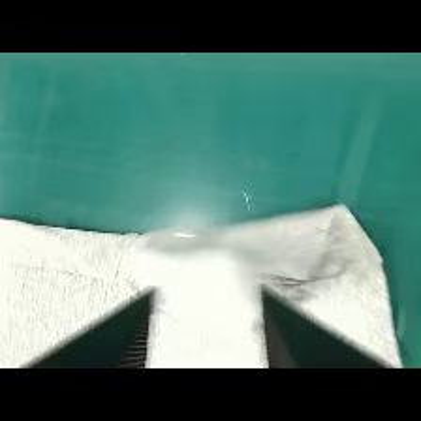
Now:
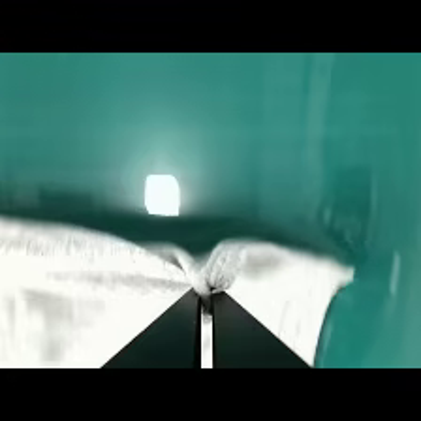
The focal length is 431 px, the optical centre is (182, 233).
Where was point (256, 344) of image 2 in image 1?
on the gripper
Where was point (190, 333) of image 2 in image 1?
on the gripper
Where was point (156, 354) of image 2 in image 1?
on the gripper
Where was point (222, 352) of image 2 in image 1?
on the gripper
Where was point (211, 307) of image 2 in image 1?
on the gripper
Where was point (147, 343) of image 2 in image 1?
on the gripper
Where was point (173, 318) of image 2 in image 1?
on the gripper
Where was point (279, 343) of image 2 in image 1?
on the gripper
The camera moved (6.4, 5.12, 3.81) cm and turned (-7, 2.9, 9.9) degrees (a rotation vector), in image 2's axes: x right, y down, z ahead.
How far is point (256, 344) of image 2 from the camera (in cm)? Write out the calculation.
Match in image 1: it moves with the camera, so can't triangulate
Depth: about 11.7 cm
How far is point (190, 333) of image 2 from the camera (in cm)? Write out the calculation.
Match in image 1: it moves with the camera, so can't triangulate
Depth: about 12.3 cm
